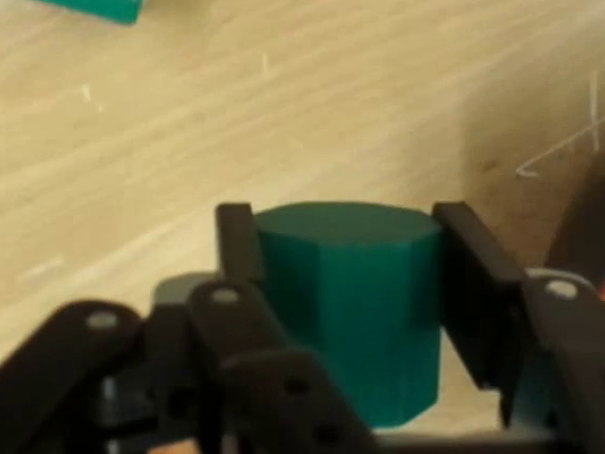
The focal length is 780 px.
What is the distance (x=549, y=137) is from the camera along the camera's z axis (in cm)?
26.6

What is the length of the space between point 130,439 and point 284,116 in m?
0.153

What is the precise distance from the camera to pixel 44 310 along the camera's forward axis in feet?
0.870

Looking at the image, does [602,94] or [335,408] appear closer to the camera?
[335,408]

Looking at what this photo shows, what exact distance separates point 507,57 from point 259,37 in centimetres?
7.9

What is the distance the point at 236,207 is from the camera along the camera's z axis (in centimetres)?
16.4

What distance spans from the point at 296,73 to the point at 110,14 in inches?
2.52

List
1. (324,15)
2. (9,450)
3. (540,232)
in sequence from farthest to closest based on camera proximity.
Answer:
(540,232), (324,15), (9,450)

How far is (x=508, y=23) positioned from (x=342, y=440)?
0.195 meters

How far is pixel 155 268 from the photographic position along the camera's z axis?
0.868 feet

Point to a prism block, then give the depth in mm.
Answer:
(365, 324), 149 mm

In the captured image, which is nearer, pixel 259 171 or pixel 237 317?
pixel 237 317

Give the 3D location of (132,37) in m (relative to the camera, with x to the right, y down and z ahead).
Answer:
(-0.053, -0.058, 0.237)

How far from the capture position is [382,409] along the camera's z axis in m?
0.154

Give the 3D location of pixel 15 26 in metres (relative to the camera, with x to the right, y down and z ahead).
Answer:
(-0.088, -0.061, 0.231)

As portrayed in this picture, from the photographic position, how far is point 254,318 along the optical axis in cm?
12.0

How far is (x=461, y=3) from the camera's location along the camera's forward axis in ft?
0.808

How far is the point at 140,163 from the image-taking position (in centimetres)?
25.1
